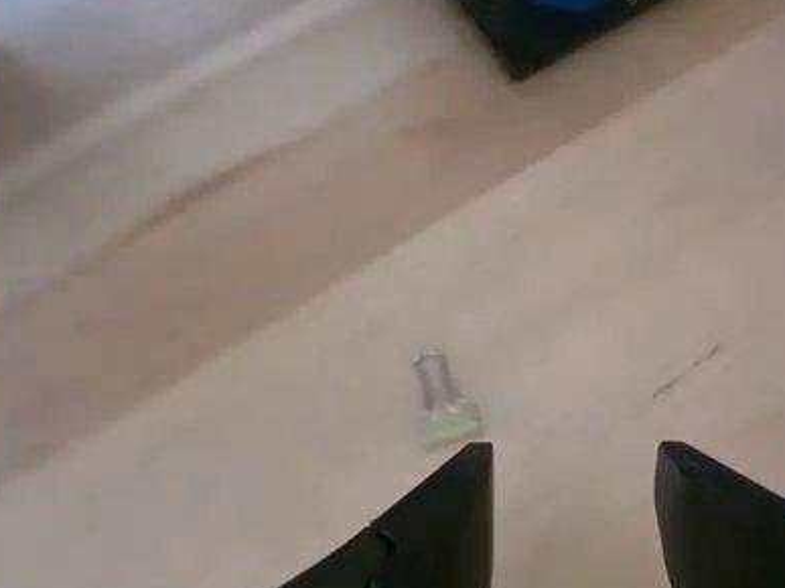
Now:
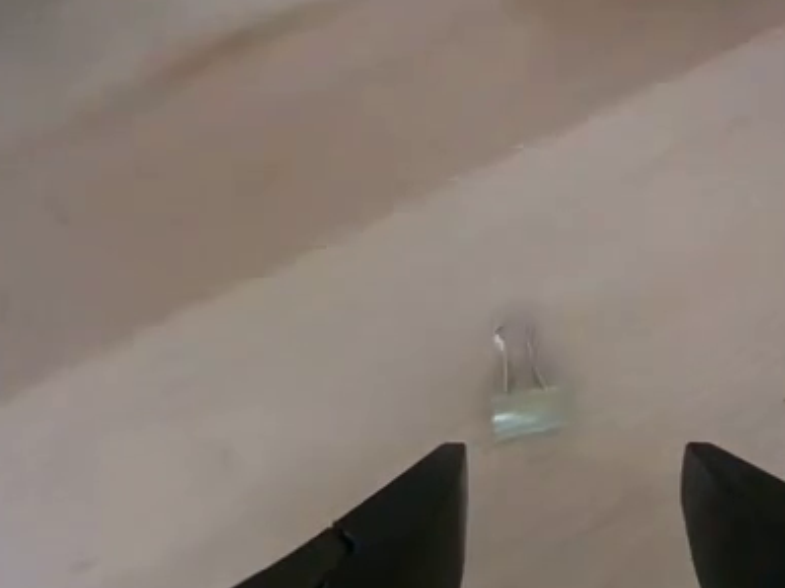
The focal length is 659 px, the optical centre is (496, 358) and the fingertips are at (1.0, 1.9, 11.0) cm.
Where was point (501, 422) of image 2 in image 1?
[427, 432]
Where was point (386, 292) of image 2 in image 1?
[327, 345]
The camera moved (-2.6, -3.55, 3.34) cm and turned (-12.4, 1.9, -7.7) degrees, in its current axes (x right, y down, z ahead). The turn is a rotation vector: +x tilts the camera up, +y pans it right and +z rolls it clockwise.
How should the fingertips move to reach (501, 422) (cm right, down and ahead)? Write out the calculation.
Same point in image 1: (427, 432)
Lens distortion: small
Corrected for the turn = (427, 432) rotated by (12.4, -1.9, 7.7) degrees = (405, 278)
Parallax in y = 278 − 422 = -144 px
Pixels from centre = 278 − 358 = -80 px
Depth = (focal length × move down − pixels from centre × move ahead) / parallax = (659 × (-3.55) − (-80) × 3.34) / (-144) = (-2339.45 − (-267.2)) / (-144) = -2072.25 / (-144) = 14.4 cm
Right of the camera = (x − centre x) × depth / focal length = (501 − 496) × 14.4 / 659 = 0.1 cm
Down from the camera = (y − centre y) × depth / focal length = (422 − 358) × 14.4 / 659 = 1.4 cm
From the fingertips = (right, down, depth) − fingertips = (0.1, 1.4, 14.4) − (1.0, 1.9, 11.0) = (-0.9, -0.5, 3.4) cm
If I closed now, would that point be between the fingertips? no
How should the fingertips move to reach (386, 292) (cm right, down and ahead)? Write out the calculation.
Same point in image 1: (327, 345)
Lens distortion: small
Corrected for the turn = (327, 345) rotated by (12.4, -1.9, 7.7) degrees = (311, 174)
Parallax in y = 174 − 292 = -118 px
Pixels from centre = 174 − 358 = -184 px
Depth = (focal length × move down − pixels from centre × move ahead) / parallax = (659 × (-3.55) − (-184) × 3.34) / (-118) = (-2339.45 − (-614.56)) / (-118) = -1724.89 / (-118) = 14.6 cm
Right of the camera = (x − centre x) × depth / focal length = (386 − 496) × 14.6 / 659 = -2.4 cm
Down from the camera = (y − centre y) × depth / focal length = (292 − 358) × 14.6 / 659 = -1.5 cm
From the fingertips = (right, down, depth) − fingertips = (-2.4, -1.5, 14.6) − (1.0, 1.9, 11.0) = (-3.4, -3.4, 3.6) cm
If I closed now, would that point be between the fingertips? no
